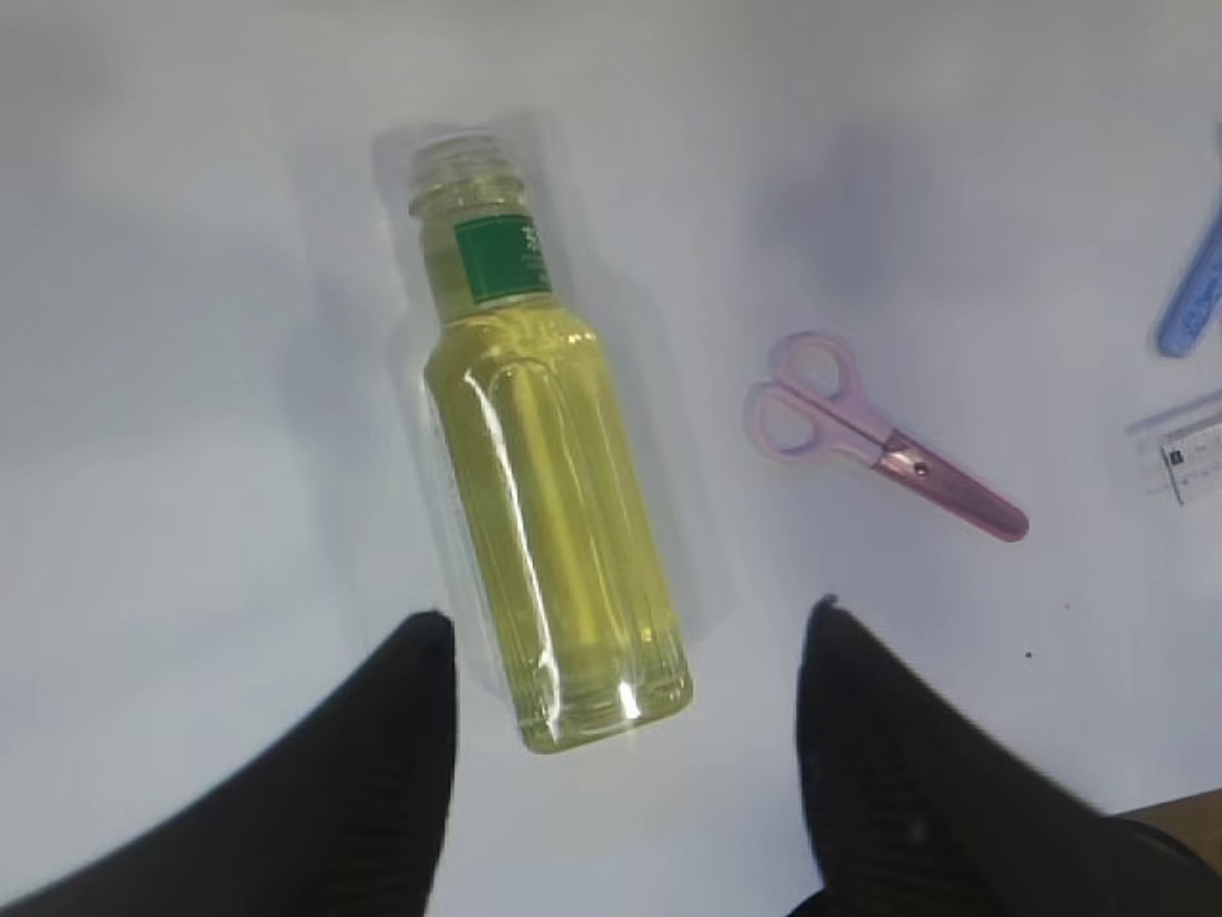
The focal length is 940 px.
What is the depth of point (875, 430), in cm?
37.4
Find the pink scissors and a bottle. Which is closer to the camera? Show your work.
Pink scissors: pixel (846, 425), depth ~ 37.3 cm
Bottle: pixel (516, 373), depth ~ 30.4 cm
Compare the depths: 30.4 < 37.3
Closer to the camera: bottle
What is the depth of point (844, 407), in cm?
37.4
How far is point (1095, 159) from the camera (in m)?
0.40
